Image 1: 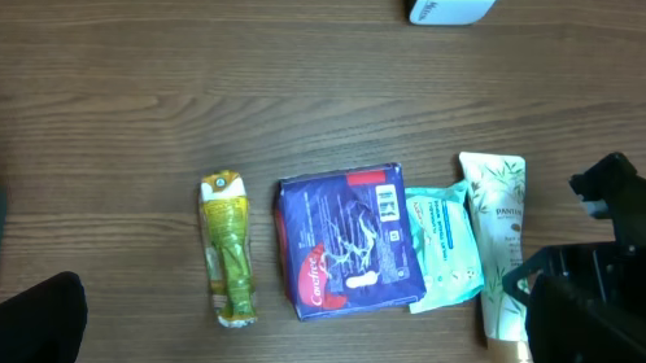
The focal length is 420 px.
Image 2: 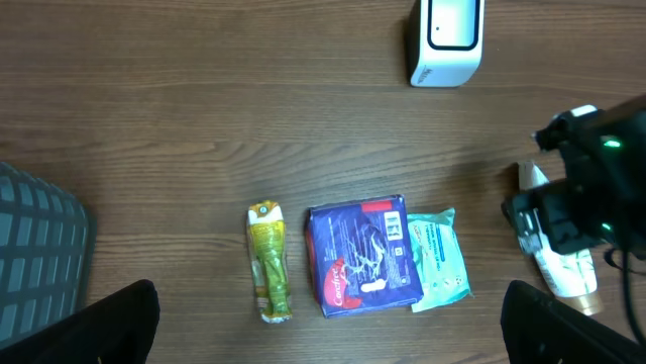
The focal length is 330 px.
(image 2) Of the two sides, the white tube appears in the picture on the right.
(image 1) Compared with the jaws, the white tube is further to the right in the image.
